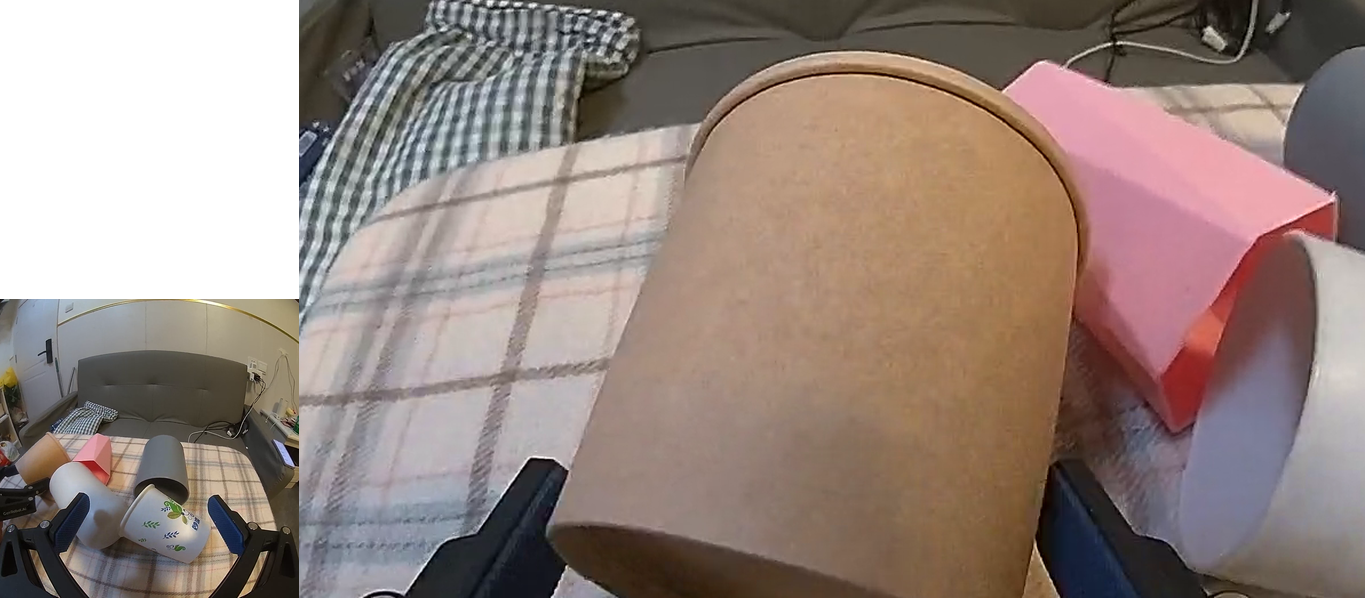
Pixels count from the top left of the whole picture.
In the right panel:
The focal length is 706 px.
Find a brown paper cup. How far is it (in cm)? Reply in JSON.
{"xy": [843, 371], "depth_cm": 8.6}
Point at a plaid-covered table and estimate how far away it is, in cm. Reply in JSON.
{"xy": [465, 280], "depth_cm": 21.2}
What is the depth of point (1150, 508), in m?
0.142
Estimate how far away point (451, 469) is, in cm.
15.9
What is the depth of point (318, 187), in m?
0.529
